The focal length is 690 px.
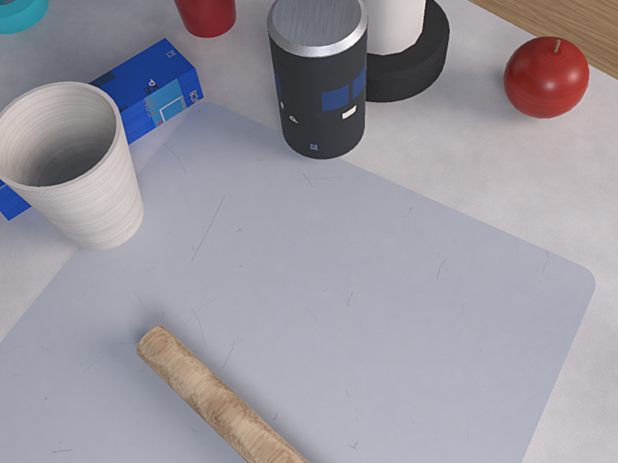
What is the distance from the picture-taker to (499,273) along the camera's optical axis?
0.482 m

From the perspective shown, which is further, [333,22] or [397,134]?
[397,134]

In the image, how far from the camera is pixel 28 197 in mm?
426

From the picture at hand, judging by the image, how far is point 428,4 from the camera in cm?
56.5

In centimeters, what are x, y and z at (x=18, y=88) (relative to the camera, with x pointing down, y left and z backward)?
(-12.4, 25.1, -59.2)

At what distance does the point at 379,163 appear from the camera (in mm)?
533

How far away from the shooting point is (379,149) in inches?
21.24

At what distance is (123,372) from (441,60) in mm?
339

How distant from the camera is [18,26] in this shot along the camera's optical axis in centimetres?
62.0

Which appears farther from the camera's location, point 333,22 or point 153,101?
point 153,101

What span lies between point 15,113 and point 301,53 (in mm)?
192

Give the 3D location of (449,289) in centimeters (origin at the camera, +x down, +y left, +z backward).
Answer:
(4.1, -9.8, -47.8)

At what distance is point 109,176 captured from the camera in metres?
0.435

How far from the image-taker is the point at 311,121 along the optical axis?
1.612 feet

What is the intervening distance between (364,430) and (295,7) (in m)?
0.276

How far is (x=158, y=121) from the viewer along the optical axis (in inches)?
21.97

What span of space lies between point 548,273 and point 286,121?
0.714ft

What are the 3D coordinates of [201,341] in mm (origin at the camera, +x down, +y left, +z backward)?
(75, 74, -470)

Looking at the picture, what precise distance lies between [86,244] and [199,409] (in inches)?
6.12

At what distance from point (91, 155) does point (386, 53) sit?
23.9 cm
